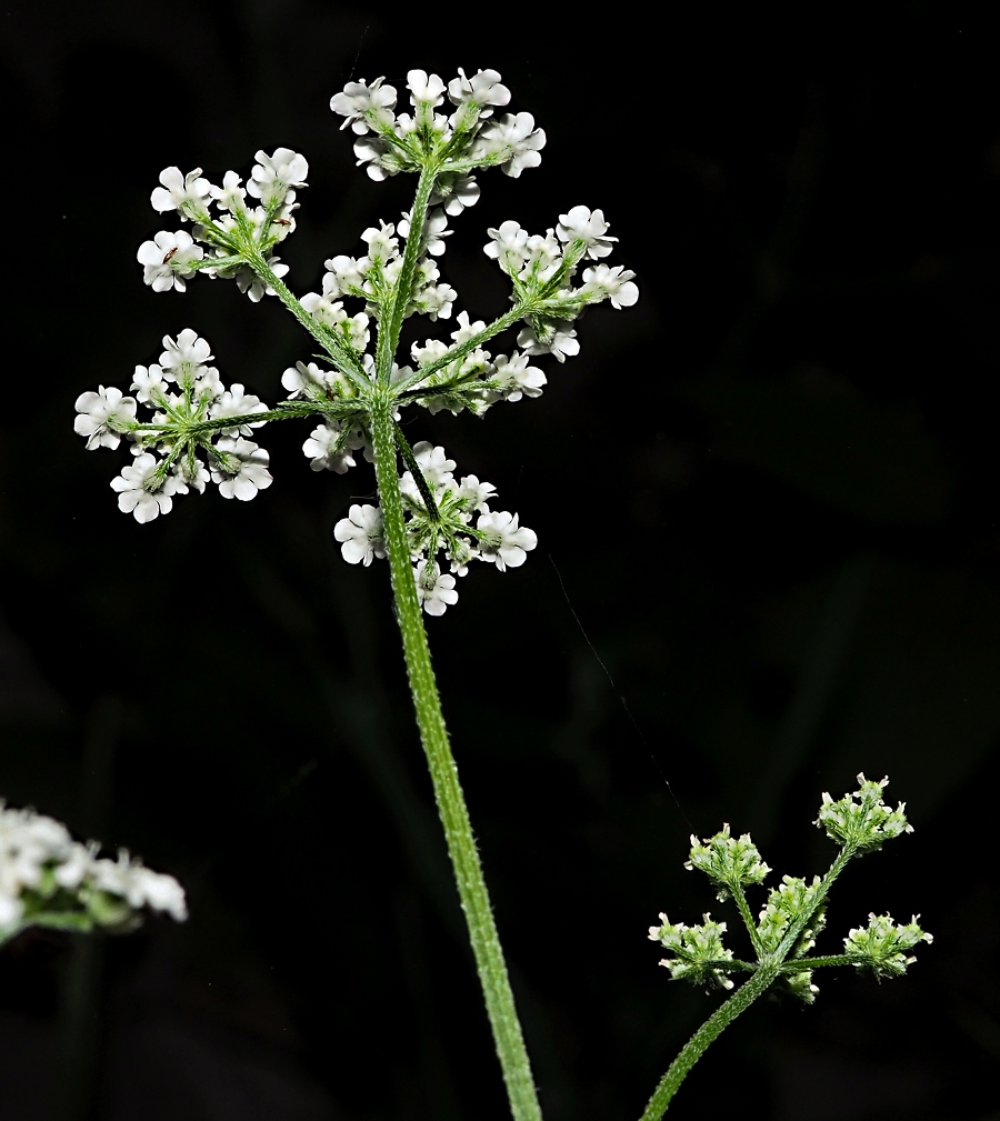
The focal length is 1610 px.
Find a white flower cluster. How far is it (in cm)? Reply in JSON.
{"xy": [440, 130], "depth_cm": 7.4}
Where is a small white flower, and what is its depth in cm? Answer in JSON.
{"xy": [510, 142], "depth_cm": 7.5}
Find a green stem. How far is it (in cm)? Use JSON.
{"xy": [405, 277], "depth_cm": 7.1}
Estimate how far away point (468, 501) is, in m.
0.079
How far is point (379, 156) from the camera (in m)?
0.076
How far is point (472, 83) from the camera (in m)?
0.073
